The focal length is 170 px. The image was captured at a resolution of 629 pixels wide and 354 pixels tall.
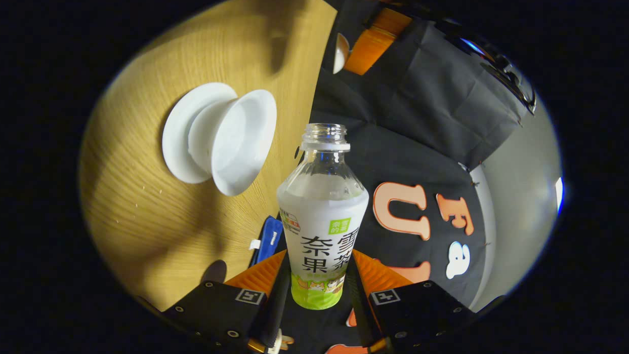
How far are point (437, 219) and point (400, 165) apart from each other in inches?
13.52

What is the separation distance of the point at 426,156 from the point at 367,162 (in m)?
0.35

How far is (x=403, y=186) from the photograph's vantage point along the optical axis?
614 mm

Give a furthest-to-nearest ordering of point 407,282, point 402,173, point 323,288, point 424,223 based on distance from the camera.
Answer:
point 402,173 > point 424,223 > point 323,288 > point 407,282

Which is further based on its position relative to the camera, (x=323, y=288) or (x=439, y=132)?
(x=439, y=132)

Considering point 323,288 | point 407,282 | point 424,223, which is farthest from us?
point 424,223

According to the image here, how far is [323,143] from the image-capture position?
7.7 centimetres

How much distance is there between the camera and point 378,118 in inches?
30.30

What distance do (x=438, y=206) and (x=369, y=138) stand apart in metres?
0.50

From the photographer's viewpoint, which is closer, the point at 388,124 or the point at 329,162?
the point at 329,162

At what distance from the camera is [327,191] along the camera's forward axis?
0.07 metres

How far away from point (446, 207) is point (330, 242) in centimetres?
79.6

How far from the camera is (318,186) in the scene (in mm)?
76

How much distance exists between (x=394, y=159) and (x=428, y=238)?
1.453 feet

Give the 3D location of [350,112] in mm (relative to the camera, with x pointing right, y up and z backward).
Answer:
(191, 395, -791)

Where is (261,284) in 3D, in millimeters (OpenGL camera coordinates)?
(-32, -72, -72)

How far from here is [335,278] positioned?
9.5 cm

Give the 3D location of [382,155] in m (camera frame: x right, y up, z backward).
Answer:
(0.326, 0.121, -0.726)

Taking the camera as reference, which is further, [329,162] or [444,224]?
[444,224]

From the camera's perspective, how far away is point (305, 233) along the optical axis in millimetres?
79

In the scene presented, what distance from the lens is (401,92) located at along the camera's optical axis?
763mm

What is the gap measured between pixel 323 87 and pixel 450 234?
3.571 feet

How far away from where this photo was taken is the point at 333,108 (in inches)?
31.67
